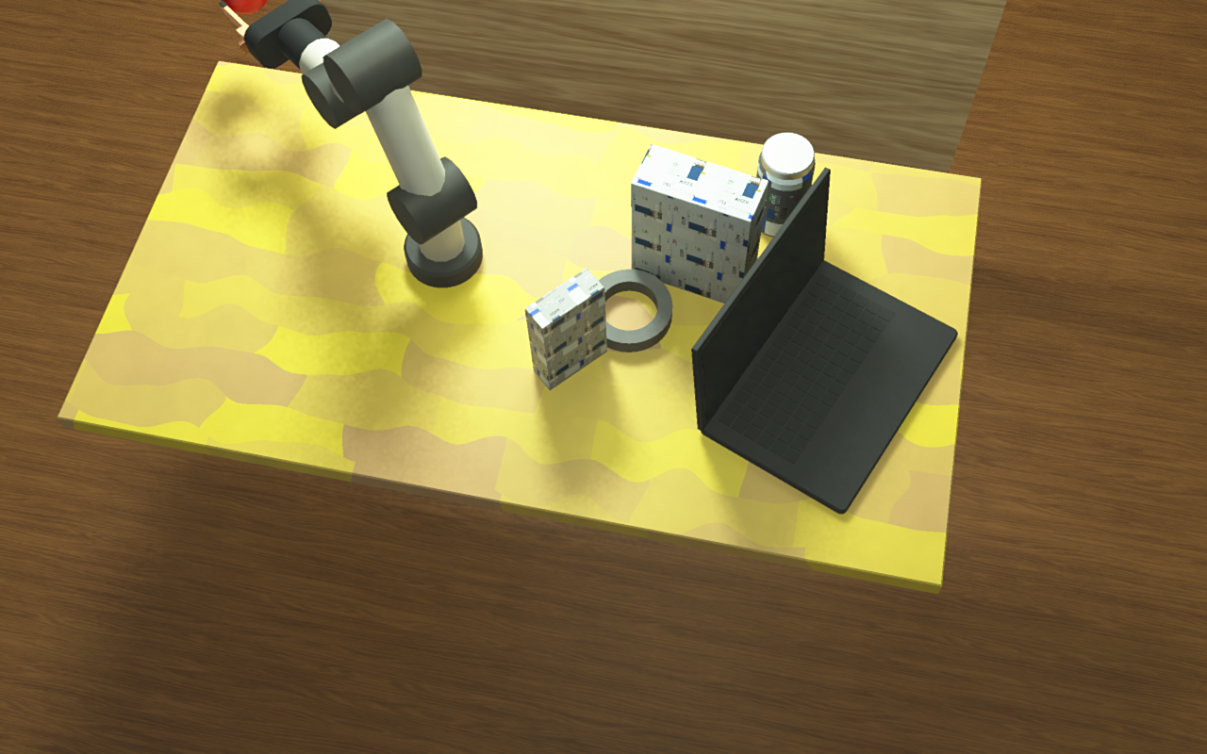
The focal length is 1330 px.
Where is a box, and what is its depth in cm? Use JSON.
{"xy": [567, 328], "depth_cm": 163.6}
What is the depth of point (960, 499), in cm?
240.3
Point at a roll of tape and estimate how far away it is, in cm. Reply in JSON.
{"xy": [652, 291], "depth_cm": 177.7}
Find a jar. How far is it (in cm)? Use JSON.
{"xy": [785, 176], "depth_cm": 171.7}
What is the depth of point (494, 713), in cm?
223.7
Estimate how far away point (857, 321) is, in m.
1.76
